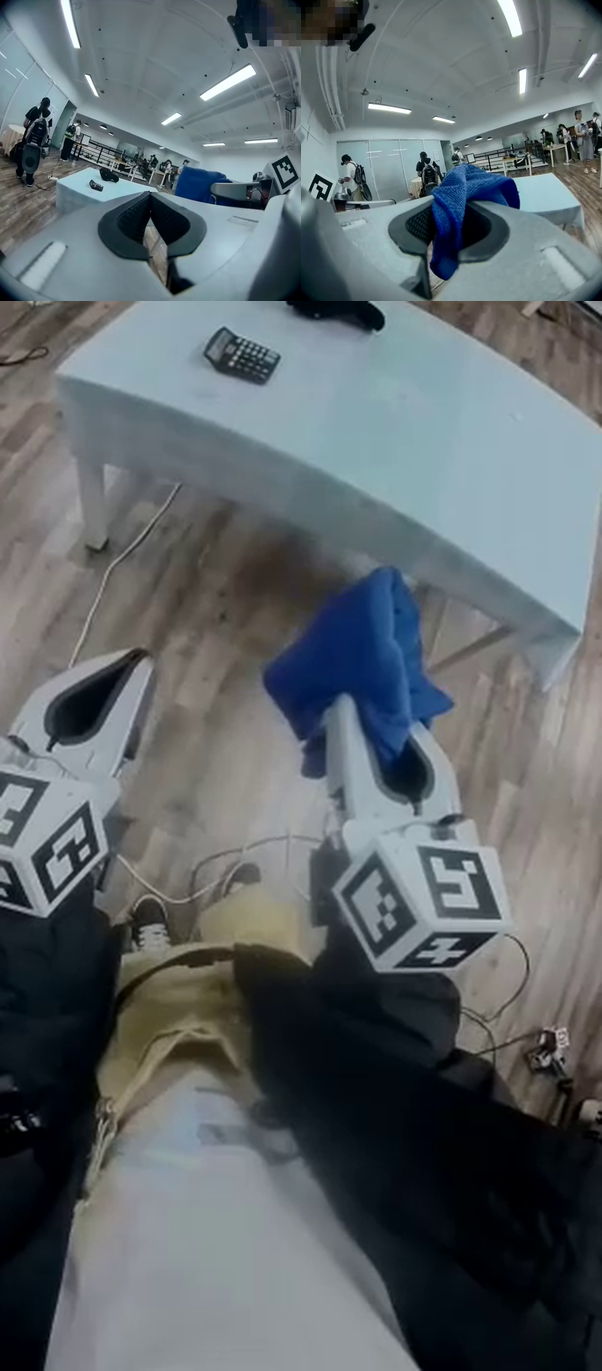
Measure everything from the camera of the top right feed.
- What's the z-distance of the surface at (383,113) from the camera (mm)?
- I'd say 2750 mm.
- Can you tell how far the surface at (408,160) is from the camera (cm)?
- Approximately 328.9 cm.
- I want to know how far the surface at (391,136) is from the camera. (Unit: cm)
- The depth is 292.3 cm.
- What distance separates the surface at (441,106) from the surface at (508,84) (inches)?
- They're about 118.3 in apart.
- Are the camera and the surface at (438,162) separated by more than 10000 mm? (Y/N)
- N
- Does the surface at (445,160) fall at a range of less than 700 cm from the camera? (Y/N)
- Y
